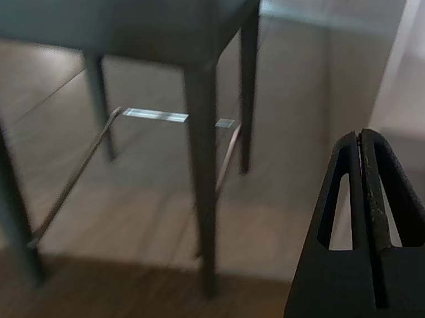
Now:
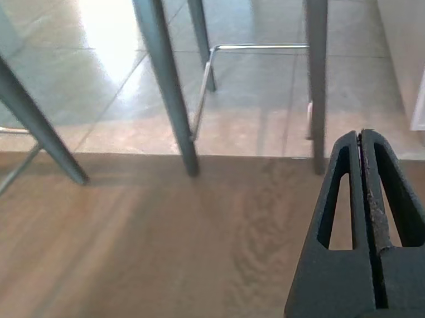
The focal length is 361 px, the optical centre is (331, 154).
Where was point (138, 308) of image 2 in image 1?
out of view
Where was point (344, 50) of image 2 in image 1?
[283, 126]
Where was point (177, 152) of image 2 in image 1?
hidden
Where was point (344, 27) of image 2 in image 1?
[291, 98]
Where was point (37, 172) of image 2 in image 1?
out of view
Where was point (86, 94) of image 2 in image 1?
out of view
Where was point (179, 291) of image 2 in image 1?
out of view
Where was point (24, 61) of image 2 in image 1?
out of view
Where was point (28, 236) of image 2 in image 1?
out of view
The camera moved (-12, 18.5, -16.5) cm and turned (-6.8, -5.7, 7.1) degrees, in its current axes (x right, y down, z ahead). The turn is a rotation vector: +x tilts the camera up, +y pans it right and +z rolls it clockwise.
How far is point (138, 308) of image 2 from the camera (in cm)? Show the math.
Match in image 1: out of view, so can't triangulate
Depth ≈ 71.8 cm
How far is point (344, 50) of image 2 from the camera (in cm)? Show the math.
Match in image 1: (283, 126)
Lens distortion: small
Without the rotation = (283, 126) rotated by (6.8, 5.7, -7.1) degrees = (313, 87)
Parallax in y = 87 − 50 = 37 px
Pixels from centre = 87 − 154 = -67 px
Depth = (focal length × move down − pixels from centre × move ahead) ÷ parallax = (361 × 18.5 − (-67) × (-16.5)) ÷ 37 = (6678.5 − 1105.5) ÷ 37 = 5573 ÷ 37 = 150.6 cm
